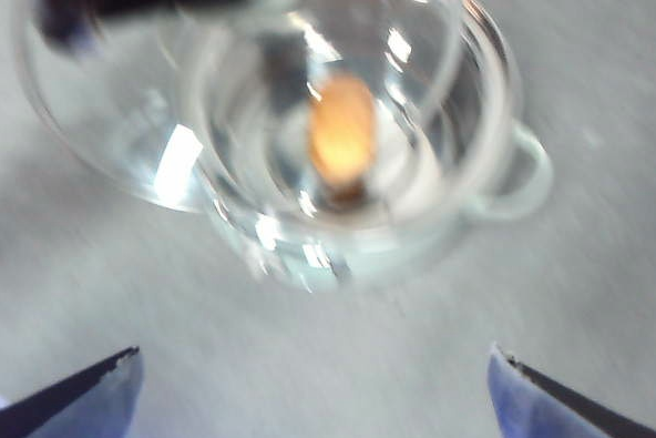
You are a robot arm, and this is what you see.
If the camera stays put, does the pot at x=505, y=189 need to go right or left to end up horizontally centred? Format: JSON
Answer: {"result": "left"}
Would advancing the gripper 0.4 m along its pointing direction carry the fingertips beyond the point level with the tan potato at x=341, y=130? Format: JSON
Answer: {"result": true}
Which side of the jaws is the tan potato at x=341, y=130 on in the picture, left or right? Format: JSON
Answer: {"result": "right"}
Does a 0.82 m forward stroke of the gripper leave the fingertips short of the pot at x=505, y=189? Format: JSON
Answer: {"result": false}
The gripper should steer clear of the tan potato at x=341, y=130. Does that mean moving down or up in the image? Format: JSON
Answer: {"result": "down"}
